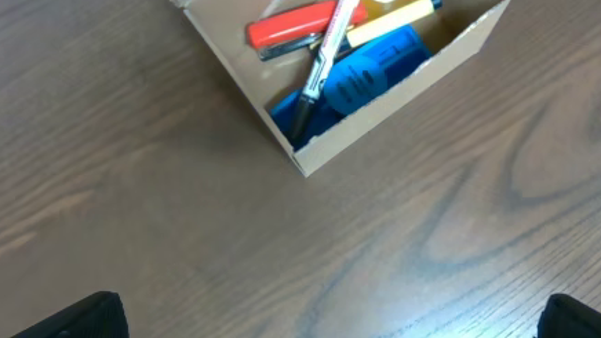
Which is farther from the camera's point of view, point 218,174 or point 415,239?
point 218,174

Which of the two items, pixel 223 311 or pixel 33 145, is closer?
pixel 223 311

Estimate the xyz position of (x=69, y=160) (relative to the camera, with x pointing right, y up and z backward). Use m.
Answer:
(-0.207, 0.008, -0.415)

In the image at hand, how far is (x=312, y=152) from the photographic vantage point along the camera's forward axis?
0.321 metres

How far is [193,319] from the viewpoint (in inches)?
14.84

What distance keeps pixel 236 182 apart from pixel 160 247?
0.277 ft

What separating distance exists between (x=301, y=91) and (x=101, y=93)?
19.1cm

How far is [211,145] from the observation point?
0.402 metres

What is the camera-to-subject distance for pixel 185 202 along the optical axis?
1.297 ft

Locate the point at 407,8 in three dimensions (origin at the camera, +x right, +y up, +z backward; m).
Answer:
(0.091, 0.136, -0.373)

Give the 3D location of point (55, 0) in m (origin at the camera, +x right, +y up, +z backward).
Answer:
(-0.239, 0.165, -0.447)

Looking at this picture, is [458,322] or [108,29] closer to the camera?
[458,322]

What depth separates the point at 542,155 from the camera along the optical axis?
365 mm

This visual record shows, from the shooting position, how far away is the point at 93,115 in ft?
1.378

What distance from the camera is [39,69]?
435 millimetres

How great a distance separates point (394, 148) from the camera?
382mm

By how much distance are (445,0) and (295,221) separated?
22.6 centimetres

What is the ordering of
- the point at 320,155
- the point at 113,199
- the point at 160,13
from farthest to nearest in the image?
1. the point at 160,13
2. the point at 113,199
3. the point at 320,155

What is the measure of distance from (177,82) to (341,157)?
167 millimetres

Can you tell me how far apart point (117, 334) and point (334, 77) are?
0.996ft

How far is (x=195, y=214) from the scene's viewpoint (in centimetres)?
39.2

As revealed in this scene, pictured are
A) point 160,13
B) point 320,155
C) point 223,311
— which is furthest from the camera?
point 160,13

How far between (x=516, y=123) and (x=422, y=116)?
8.0 cm
